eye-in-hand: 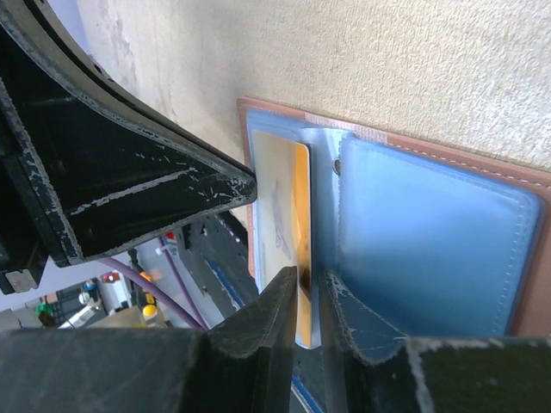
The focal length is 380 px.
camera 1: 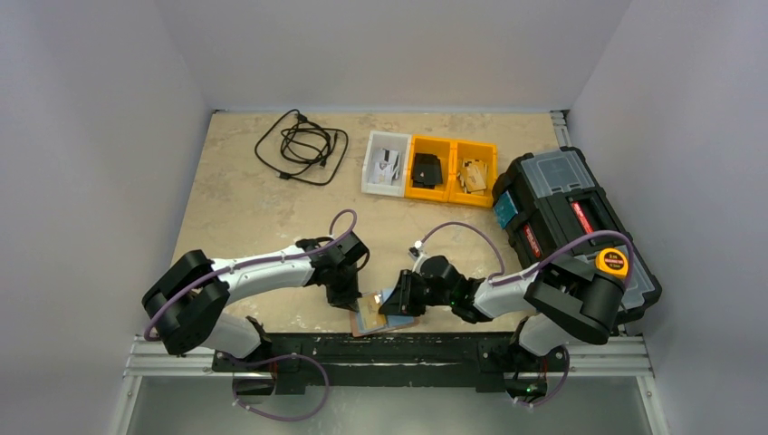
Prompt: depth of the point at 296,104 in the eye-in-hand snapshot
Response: 14.9 centimeters

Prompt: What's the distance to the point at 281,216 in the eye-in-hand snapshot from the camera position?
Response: 16.3 centimeters

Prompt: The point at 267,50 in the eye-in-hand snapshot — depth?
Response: 15.5 centimeters

